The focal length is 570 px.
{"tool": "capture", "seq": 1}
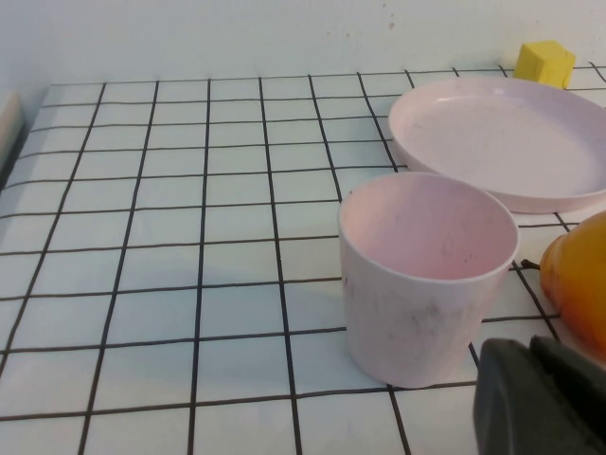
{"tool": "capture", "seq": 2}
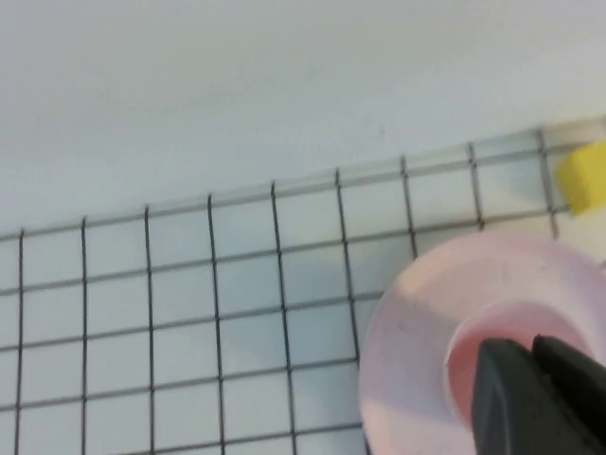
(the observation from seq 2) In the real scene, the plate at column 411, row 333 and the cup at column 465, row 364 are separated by 43 mm, point to point.
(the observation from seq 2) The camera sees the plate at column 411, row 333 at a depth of 425 mm.
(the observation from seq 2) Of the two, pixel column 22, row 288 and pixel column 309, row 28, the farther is pixel column 22, row 288.
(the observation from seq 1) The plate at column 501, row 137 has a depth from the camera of 490 mm.
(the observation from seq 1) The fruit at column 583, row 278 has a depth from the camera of 302 mm.
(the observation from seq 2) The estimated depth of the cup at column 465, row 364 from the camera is 416 mm.
